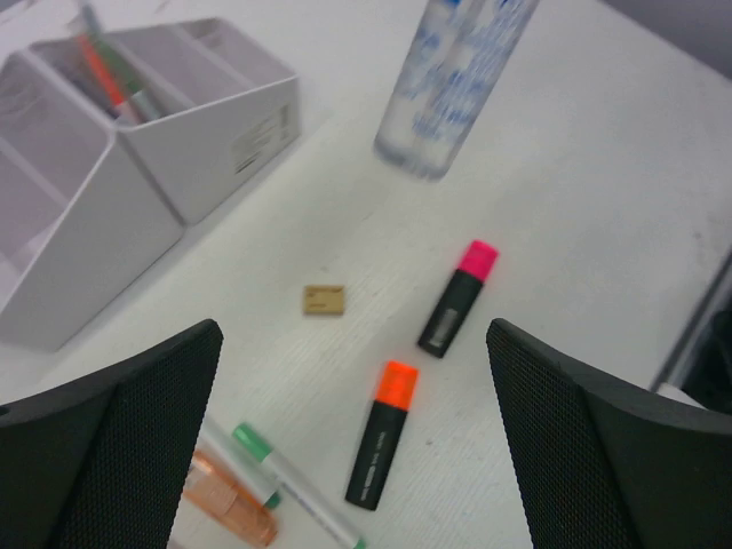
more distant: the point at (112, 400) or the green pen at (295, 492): the green pen at (295, 492)
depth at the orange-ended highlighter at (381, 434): 32.3 cm
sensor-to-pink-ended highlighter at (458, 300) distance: 36.1 cm
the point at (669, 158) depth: 44.5 cm
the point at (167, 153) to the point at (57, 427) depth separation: 22.4 cm
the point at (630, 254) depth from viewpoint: 40.4 cm
